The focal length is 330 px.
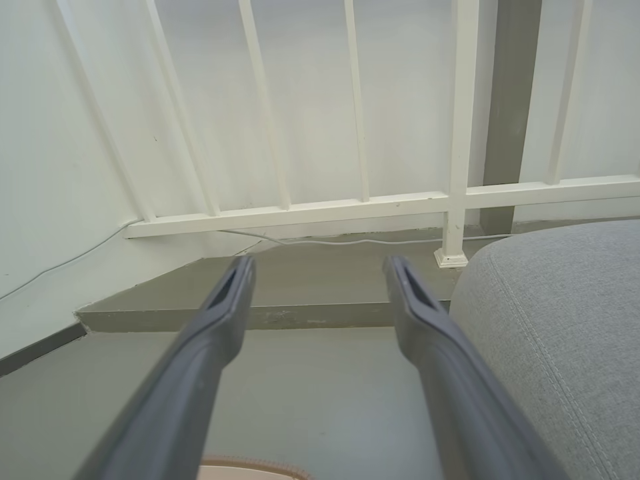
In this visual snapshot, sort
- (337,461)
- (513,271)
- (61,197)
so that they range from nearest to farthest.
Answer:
(513,271) < (337,461) < (61,197)

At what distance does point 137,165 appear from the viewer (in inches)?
32.35

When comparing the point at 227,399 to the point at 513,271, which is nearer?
the point at 513,271

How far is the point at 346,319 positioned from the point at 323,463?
0.297 metres

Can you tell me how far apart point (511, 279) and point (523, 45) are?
0.645m

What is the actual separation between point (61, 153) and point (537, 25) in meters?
1.101

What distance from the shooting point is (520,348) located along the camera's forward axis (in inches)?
11.98

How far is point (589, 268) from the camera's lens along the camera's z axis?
1.076 ft

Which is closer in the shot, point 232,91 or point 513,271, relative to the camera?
point 513,271

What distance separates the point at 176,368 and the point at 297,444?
22.72 inches

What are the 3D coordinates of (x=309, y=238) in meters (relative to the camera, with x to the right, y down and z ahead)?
(-0.031, -0.004, 1.020)

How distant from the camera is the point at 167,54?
0.647 metres

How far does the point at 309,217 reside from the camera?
30.58 inches

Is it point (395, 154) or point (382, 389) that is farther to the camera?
point (395, 154)

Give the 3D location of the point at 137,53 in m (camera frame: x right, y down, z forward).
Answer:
(-0.435, -0.446, 0.752)

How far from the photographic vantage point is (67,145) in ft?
2.383

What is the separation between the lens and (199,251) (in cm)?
101.4

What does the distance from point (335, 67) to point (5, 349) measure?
43.34 inches

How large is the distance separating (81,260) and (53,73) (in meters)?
0.443

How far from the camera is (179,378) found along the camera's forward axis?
0.064 metres

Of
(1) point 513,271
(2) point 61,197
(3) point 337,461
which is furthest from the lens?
(2) point 61,197

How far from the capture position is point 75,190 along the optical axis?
76.3cm

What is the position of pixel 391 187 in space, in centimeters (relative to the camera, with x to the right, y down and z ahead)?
(21.2, -15.6, 97.3)
